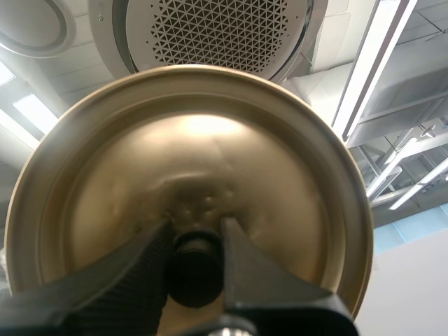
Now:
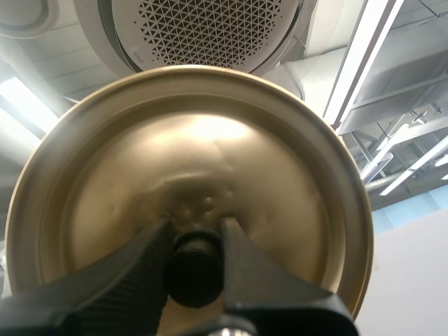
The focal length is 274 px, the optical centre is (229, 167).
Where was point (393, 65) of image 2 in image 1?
[399, 80]
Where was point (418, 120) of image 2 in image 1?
[427, 134]
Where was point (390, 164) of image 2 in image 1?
[399, 178]
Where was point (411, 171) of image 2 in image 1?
[421, 185]
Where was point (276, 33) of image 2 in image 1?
[283, 50]
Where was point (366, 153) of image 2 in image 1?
[374, 167]
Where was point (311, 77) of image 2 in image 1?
[319, 92]
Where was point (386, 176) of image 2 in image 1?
[395, 190]
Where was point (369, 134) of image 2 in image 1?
[377, 148]
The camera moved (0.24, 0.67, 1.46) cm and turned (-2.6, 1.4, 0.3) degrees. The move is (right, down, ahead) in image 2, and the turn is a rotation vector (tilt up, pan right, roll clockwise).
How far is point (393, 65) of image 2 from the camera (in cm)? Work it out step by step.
Same point in image 1: (399, 80)
Lens distortion: small
Corrected for the turn = (399, 80) rotated by (2.6, -1.4, -0.3) degrees = (392, 67)
Parallax in y = 67 - 65 = 2 px, too small to triangulate
Depth ≈ 214.5 cm
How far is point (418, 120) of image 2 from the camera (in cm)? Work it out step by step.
Same point in image 1: (427, 134)
Lens distortion: small
Corrected for the turn = (427, 134) rotated by (2.6, -1.4, -0.3) degrees = (418, 121)
Parallax in y = 121 - 120 = 1 px, too small to triangulate
Depth ≈ 305.5 cm
